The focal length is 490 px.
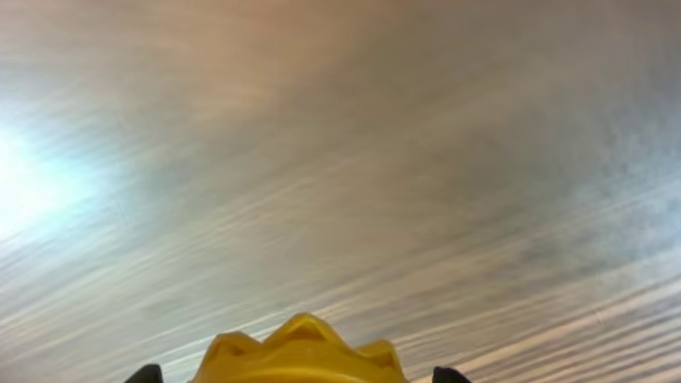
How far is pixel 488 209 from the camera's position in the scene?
0.15 meters

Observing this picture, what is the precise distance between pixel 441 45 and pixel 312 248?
0.07 metres

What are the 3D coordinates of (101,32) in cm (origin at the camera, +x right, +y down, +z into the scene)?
(-7.2, -4.8, 14.2)

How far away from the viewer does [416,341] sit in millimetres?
171

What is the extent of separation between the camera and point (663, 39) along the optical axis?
13.8 centimetres

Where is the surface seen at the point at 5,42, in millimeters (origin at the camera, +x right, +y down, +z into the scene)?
(-104, -46, 144)

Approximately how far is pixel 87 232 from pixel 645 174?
0.18 metres

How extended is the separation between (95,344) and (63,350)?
0.048 ft

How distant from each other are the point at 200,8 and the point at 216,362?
0.10 metres

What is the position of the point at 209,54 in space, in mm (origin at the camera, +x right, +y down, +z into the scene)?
(-39, -40, 143)

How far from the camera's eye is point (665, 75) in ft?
0.46

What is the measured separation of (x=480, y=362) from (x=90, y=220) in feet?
0.48

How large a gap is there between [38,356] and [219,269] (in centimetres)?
8.9

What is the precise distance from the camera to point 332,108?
147 millimetres

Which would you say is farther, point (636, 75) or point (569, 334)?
point (569, 334)

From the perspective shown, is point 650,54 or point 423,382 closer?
point 650,54

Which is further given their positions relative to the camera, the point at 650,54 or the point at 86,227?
the point at 86,227

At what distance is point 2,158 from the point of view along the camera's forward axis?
0.16 metres

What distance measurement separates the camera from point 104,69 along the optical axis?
146 mm

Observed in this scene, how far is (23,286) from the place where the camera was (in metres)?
0.17

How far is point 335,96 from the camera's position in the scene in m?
0.15
